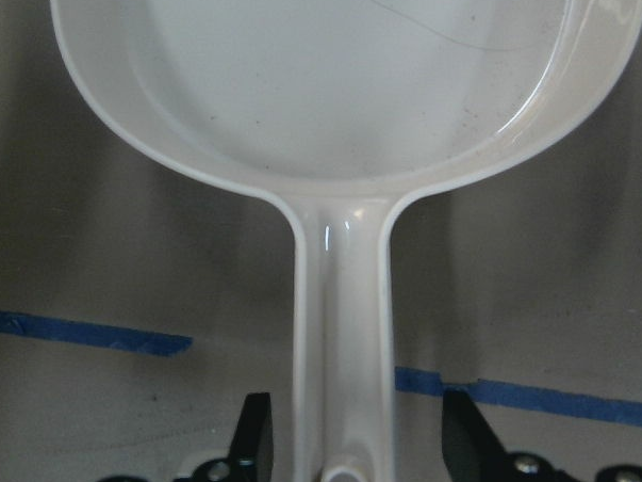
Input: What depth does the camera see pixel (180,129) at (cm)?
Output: 21.9
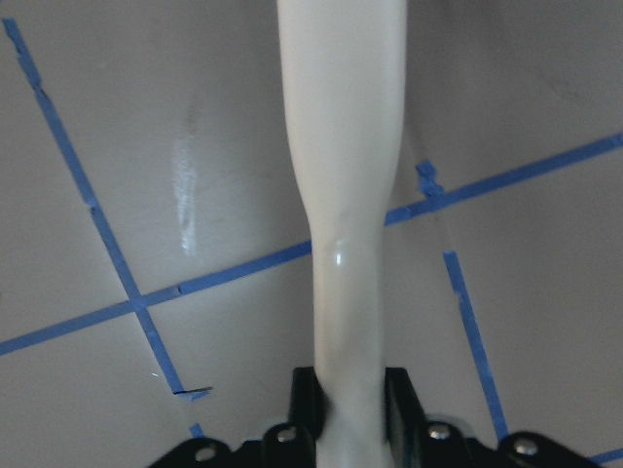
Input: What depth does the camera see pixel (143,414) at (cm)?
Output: 37.5
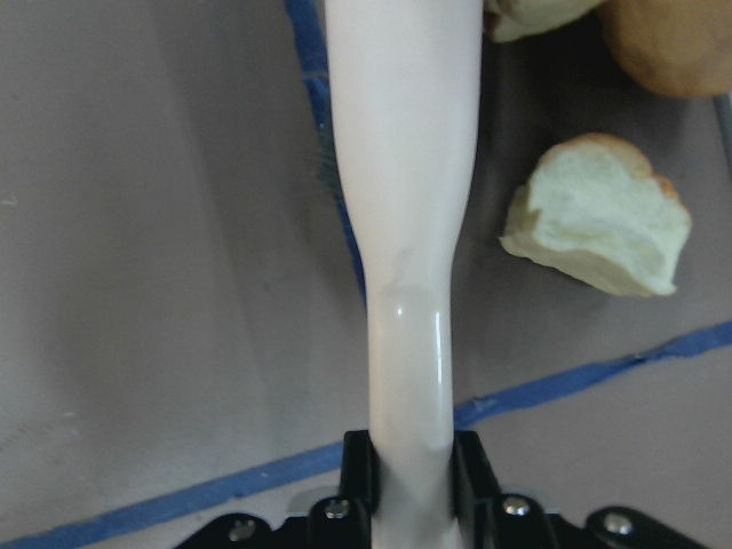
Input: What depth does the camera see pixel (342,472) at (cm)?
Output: 12.6
